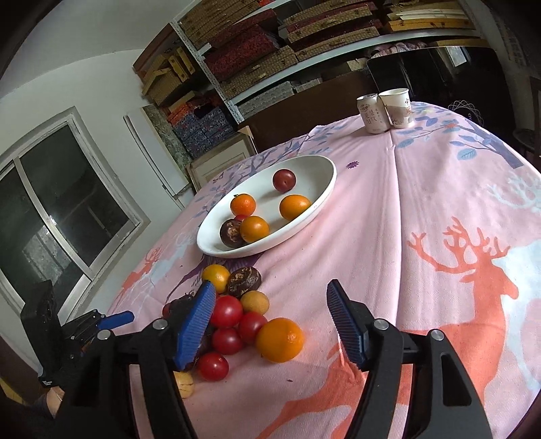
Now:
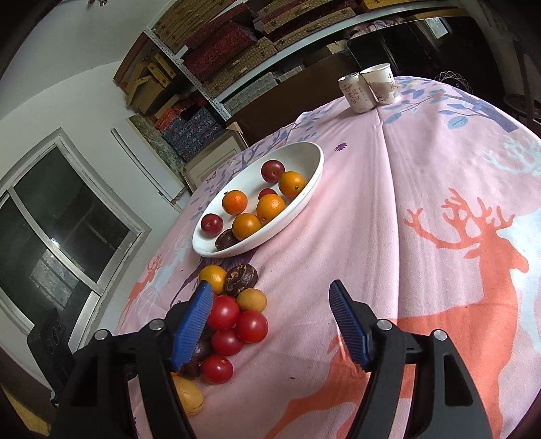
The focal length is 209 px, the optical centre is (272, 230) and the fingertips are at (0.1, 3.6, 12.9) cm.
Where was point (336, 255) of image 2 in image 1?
[340, 267]
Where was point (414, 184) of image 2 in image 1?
[420, 209]
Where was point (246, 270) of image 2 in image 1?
[251, 273]
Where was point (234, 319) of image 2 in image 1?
[236, 319]
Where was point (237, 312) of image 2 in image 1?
[241, 312]
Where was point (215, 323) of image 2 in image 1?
[217, 321]
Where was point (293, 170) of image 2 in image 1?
[304, 181]
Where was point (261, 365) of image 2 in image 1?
[259, 366]
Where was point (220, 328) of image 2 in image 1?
[221, 326]
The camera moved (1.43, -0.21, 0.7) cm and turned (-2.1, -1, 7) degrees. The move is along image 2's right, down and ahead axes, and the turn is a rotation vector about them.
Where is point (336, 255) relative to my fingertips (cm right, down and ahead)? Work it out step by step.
Same point in image 1: (340, 267)
Lens distortion: too large to triangulate
Depth ≈ 18.5 cm
Right of the camera ≈ 5.9 cm
Down from the camera ≈ 2.3 cm
Offset = (right, down, depth) − fingertips = (5.9, 2.3, 18.5) − (0.1, 3.6, 12.9) = (5.8, -1.3, 5.6) cm
Between the fingers? no
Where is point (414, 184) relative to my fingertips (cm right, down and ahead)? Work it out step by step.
Same point in image 1: (420, 209)
Lens distortion: too large to triangulate
Depth ≈ 17.2 cm
Right of the camera ≈ 14.4 cm
Down from the camera ≈ -4.7 cm
Offset = (right, down, depth) − fingertips = (14.4, -4.7, 17.2) − (0.1, 3.6, 12.9) = (14.3, -8.3, 4.3) cm
Between the fingers? no
